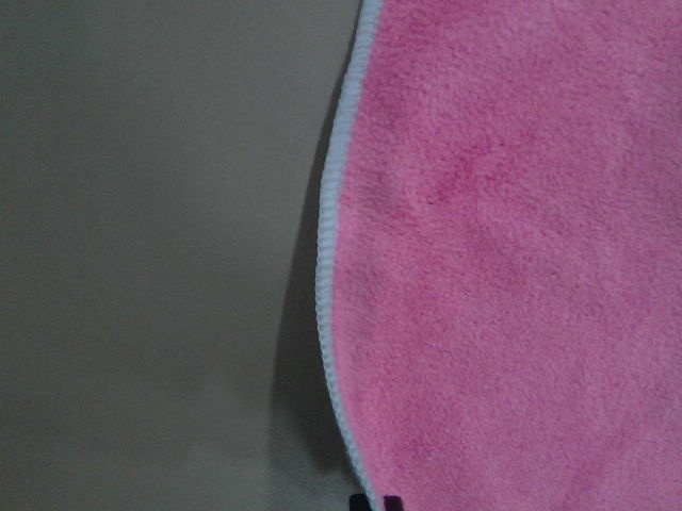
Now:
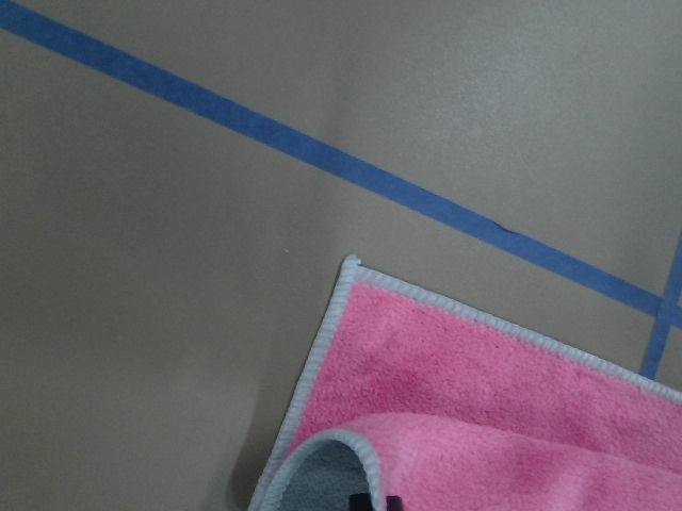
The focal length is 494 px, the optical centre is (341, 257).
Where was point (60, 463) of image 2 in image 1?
[108, 110]
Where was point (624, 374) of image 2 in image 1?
out of view
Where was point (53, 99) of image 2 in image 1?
out of view
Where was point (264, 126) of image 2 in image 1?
out of view
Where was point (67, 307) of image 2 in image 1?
out of view
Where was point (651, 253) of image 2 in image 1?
out of view
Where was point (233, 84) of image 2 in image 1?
out of view
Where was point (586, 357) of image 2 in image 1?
out of view
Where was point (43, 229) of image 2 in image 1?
out of view
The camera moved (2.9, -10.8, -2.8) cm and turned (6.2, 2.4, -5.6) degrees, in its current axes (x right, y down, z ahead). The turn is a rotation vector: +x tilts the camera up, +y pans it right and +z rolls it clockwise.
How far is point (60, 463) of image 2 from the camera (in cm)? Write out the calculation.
Match in image 1: (108, 110)
Lens distortion: small
Corrected for the turn = (108, 110) rotated by (-6.2, -2.4, 5.6) degrees = (102, 142)
Shift in y = 142 − 463 = -321 px
Pixels from centre = 142 − 257 = -115 px
Depth = (focal length × move down − pixels from centre × move ahead) ÷ shift = (494 × (-10.8) − (-115) × (-2.8)) ÷ (-321) = (-5335.2 − 322) ÷ (-321) = -5657.2 ÷ (-321) = 17.6 cm
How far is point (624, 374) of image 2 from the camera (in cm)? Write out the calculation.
Match in image 1: out of view, so can't triangulate
Depth ≈ 23.1 cm
